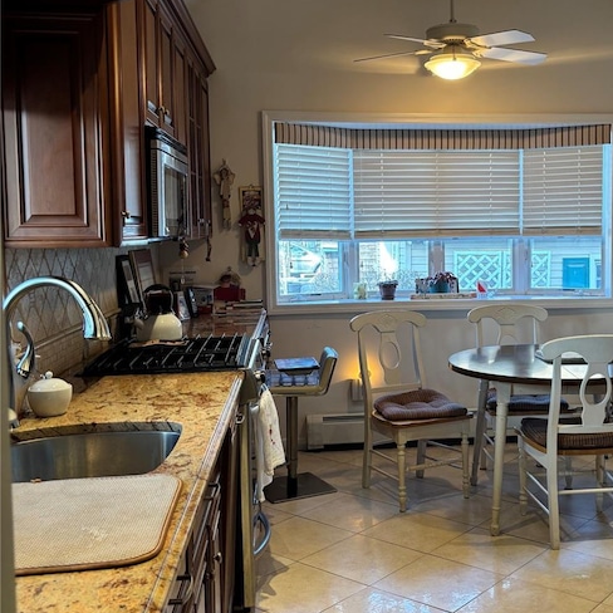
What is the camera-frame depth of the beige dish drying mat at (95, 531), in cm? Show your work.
Edge pixels: (12, 527), (171, 517)
Physical size across the view: about 29.5 cm
Apparent size = sqrt((171 - 12)^2 + (527 - 517)^2) = 159 px
Focal length: about 750 px
Depth = focal length * physical size / apparent size = 750 * 29.5 / 159 = 139.2 cm
